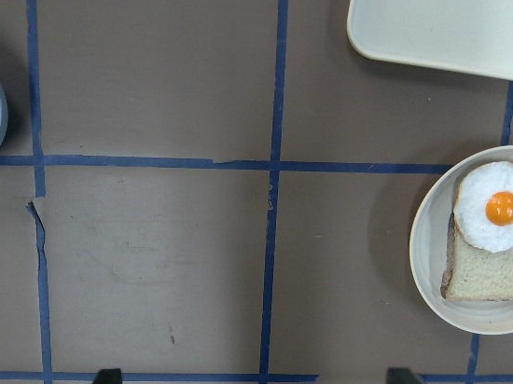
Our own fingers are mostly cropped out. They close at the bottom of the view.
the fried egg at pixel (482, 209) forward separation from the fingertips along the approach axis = 28.2 cm
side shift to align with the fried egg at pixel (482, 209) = 25.2 cm to the right
